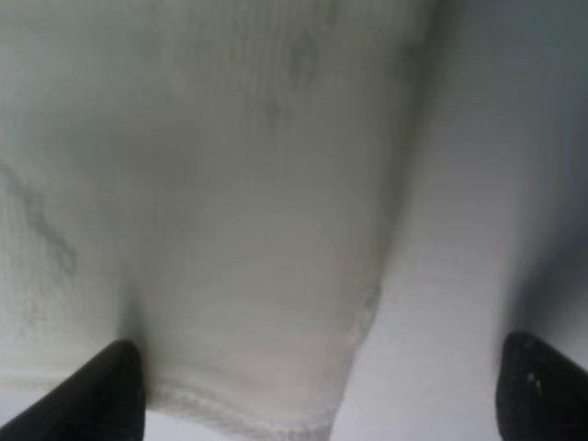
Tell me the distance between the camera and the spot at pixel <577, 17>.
About 9.8 centimeters.

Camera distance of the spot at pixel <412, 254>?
About 11.4 centimeters.

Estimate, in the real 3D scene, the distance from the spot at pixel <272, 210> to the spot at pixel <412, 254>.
About 3.0 centimeters.

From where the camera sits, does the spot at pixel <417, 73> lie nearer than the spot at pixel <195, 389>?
Yes.

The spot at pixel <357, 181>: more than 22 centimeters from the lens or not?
No.

